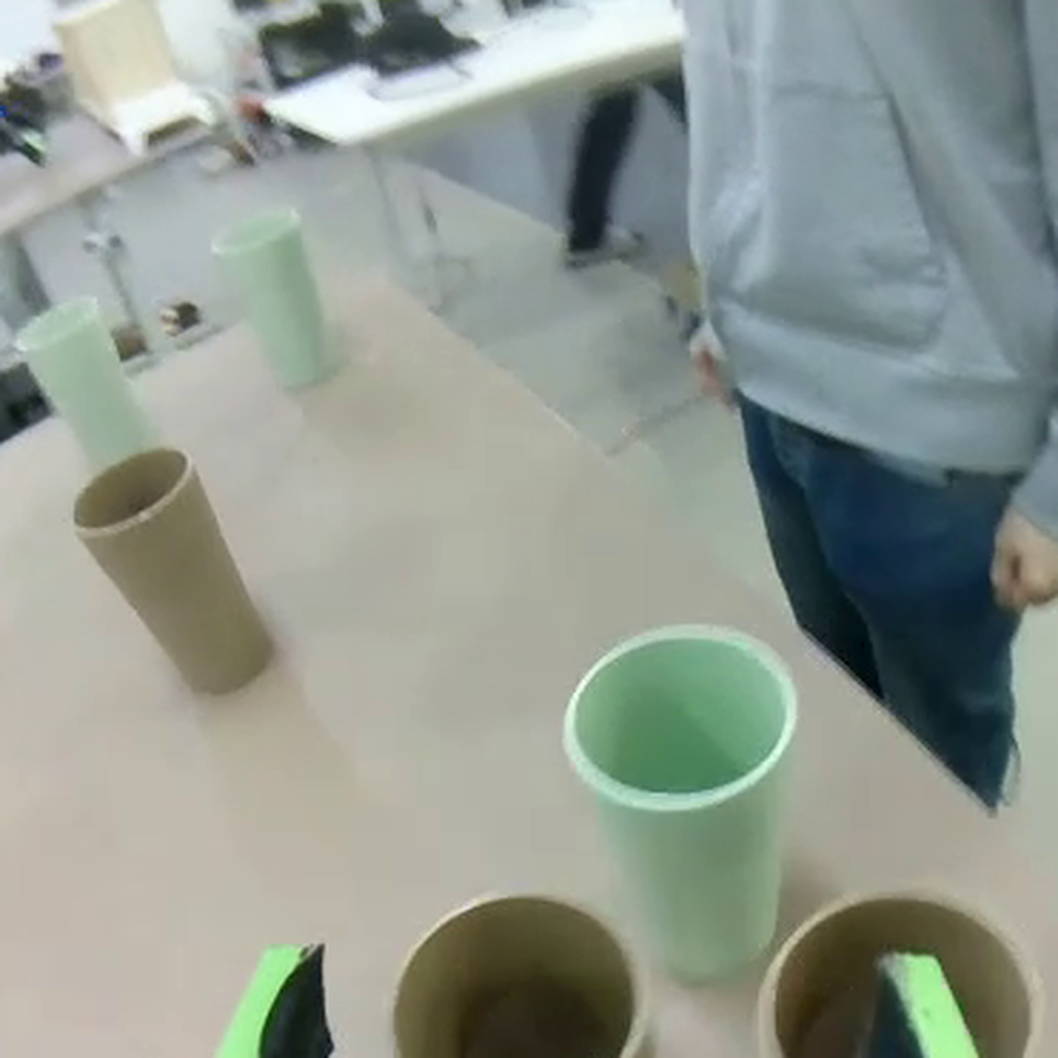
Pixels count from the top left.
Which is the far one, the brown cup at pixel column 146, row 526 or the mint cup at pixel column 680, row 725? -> The brown cup.
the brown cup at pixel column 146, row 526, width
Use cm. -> 7.3 cm.
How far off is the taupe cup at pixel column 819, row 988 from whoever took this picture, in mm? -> 338 mm.
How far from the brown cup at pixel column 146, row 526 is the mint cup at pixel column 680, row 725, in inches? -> 13.6 in.
